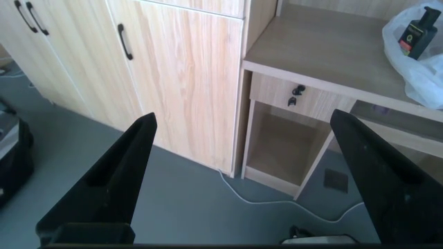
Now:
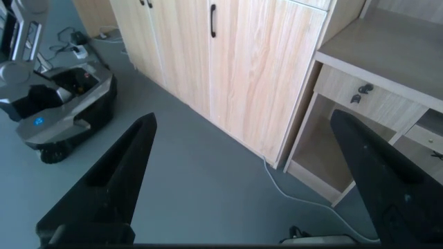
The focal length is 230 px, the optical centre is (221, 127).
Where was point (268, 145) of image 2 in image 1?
[219, 158]
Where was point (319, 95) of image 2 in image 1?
[256, 102]
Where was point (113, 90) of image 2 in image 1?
[25, 138]
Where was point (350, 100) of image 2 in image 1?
[287, 103]
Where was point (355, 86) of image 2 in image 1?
[288, 89]
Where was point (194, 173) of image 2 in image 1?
[148, 209]
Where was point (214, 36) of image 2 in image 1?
[131, 58]
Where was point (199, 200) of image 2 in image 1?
[161, 237]
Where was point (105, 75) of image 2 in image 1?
[10, 123]
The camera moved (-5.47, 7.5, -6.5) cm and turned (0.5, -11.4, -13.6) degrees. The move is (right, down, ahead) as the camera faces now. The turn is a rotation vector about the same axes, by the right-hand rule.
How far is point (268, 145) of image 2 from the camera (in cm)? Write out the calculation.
Match in image 1: (219, 158)
Lens distortion: small
Corrected for the turn = (219, 158) rotated by (-0.5, 11.4, 13.6) degrees = (257, 165)
Shift in y = 165 - 145 = 20 px
Pixels from centre = 165 - 127 = 38 px
Depth = (focal length · move down - pixels from centre · move ahead) / shift = (230 · 7.5 - 38 · (-6.5)) / 20 = (1725 - (-247)) / 20 = 1972 / 20 = 98.6 cm
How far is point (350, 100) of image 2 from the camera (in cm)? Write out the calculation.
Match in image 1: (287, 103)
Lens distortion: small
Corrected for the turn = (287, 103) rotated by (-0.5, 11.4, 13.6) degrees = (344, 126)
Shift in y = 126 - 100 = 26 px
Pixels from centre = 126 - 127 = -1 px
Depth = (focal length · move down - pixels from centre · move ahead) / shift = (230 · 7.5 - (-1) · (-6.5)) / 26 = (1725 - 6.5) / 26 = 1718.5 / 26 = 66.1 cm
